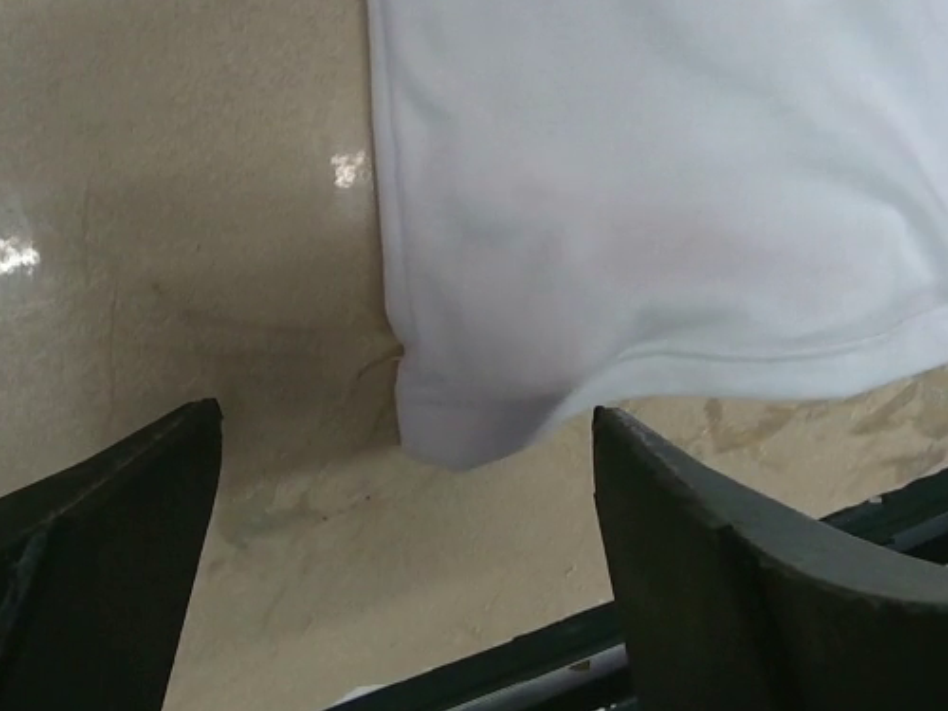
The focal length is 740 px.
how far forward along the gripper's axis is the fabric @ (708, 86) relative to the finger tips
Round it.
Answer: Roughly 5 centimetres
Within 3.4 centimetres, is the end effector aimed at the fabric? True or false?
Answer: False
